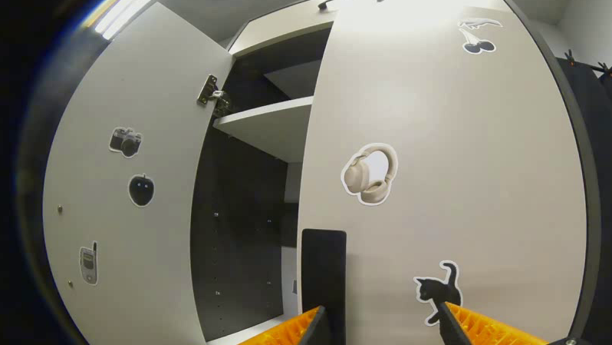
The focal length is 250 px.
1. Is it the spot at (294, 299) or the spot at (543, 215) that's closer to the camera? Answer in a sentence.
From the camera's viewpoint, the closer of the spot at (294, 299) and the spot at (543, 215) is the spot at (543, 215).
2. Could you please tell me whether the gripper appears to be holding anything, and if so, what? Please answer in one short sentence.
The gripper does not appear to be holding anything.
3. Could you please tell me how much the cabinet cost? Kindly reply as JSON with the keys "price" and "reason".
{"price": null, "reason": "The photo does not show what the cabinet cost."}
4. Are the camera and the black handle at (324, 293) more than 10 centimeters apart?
yes
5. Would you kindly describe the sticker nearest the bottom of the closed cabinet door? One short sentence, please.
It is a black cat silhouette with a white outline.
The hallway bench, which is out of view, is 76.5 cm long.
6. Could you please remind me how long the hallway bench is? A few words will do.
76.5 cm long
